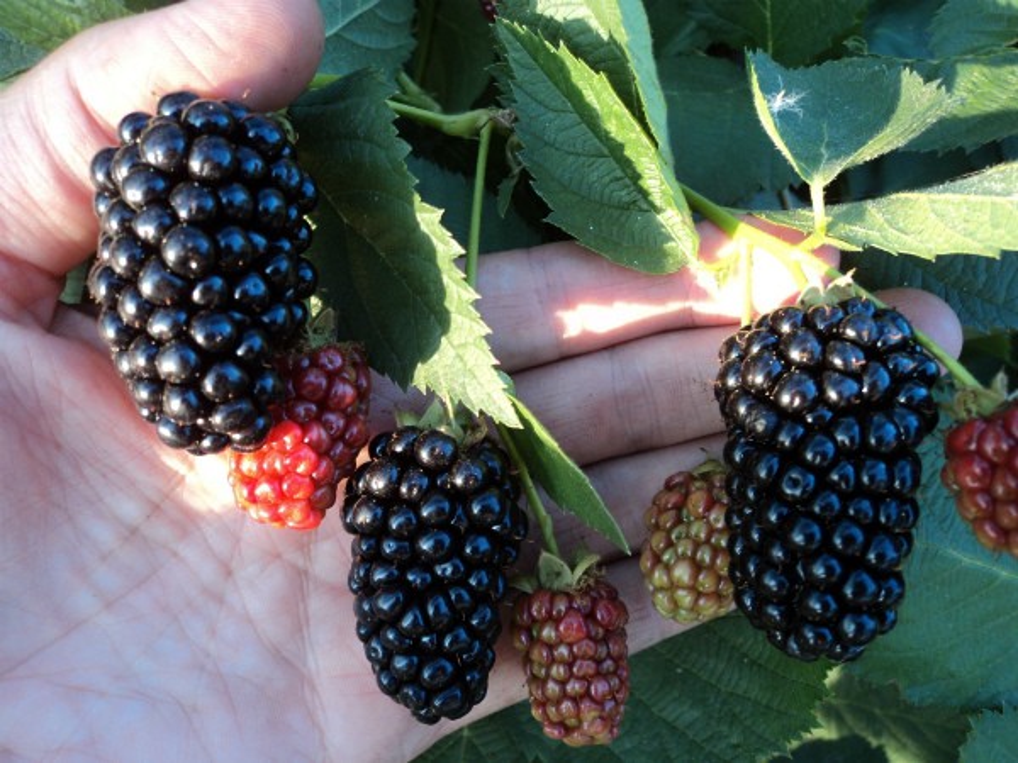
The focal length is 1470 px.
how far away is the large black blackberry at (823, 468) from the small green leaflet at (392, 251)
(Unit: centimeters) 6.5 centimetres
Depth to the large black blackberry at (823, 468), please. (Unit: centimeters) 18.4 centimetres
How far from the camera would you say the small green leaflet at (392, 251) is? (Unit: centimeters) 20.2 centimetres
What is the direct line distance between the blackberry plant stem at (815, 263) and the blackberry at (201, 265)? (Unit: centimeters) 8.2 centimetres
